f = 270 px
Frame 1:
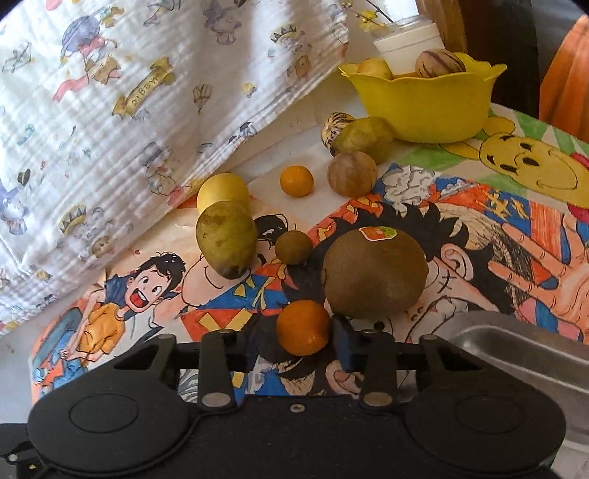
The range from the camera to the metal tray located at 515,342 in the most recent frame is 11 centimetres.
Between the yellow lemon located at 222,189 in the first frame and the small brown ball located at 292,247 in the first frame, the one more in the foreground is the small brown ball.
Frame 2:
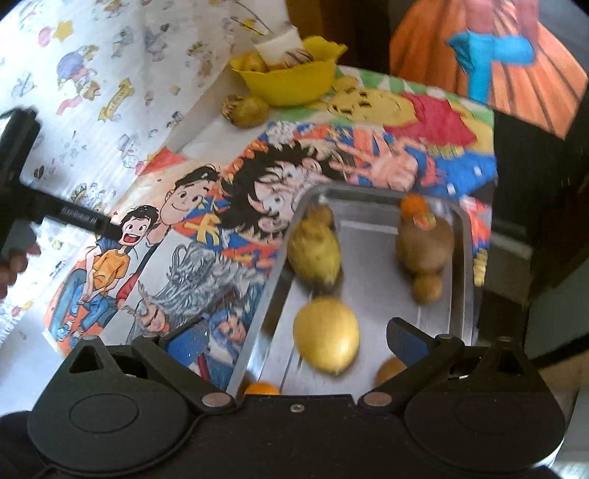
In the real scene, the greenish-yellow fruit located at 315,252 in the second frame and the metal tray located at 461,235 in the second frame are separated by 16 centimetres, point to point.
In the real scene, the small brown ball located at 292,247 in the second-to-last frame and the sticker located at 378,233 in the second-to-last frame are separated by 7 centimetres, point to point.
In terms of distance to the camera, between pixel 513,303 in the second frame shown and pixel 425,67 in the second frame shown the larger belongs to pixel 513,303 in the second frame shown.
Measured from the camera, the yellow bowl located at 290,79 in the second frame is 38 centimetres away.
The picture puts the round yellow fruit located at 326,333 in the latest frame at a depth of 20 centimetres.
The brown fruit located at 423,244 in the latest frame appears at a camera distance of 23 centimetres.
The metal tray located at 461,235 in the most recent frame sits 26 centimetres from the camera.
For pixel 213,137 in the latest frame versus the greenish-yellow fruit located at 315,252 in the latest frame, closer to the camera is the greenish-yellow fruit located at 315,252 in the latest frame.
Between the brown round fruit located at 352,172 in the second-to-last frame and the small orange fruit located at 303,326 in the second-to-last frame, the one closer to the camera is the small orange fruit.
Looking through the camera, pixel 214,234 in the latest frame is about 33 centimetres away.
